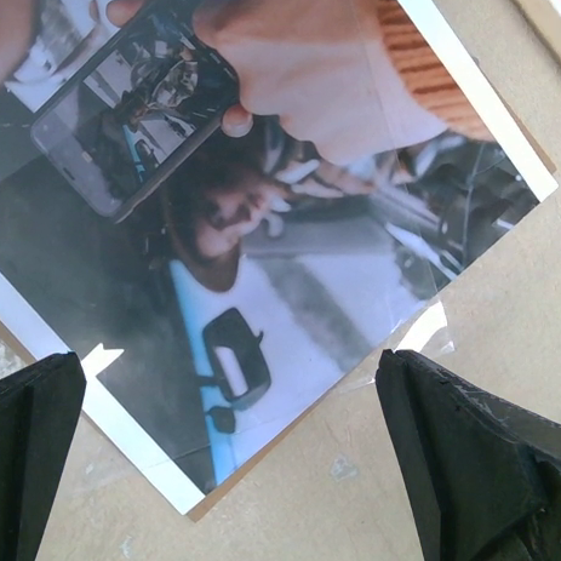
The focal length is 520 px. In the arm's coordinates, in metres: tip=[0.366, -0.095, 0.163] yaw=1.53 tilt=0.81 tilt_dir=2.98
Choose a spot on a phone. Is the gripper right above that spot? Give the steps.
Phone: at (133, 113)
Where the gripper would land: (213, 312)
Offset right in the picture ~ -0.042 m
Offset up in the picture ~ 0.107 m
Picture right, in the arm's axes = (cos(yaw), sin(yaw)) = (cos(1.53), sin(1.53)) = (0.041, 0.999)
Picture up, in the arm's axes = (-sin(yaw), cos(yaw)) = (-0.999, 0.041)
Move = offset right * picture right + offset up * picture up = -0.042 * (0.041, 0.999) + 0.107 * (-0.999, 0.041) = (-0.109, -0.038) m
Target = tip + move = (0.366, -0.095) + (-0.109, -0.038) = (0.257, -0.133) m
Distance to move = sqrt((-0.109)**2 + (-0.038)**2) = 0.115 m
Lined up (within 0.02 m)? 0.115 >= 0.02, so no
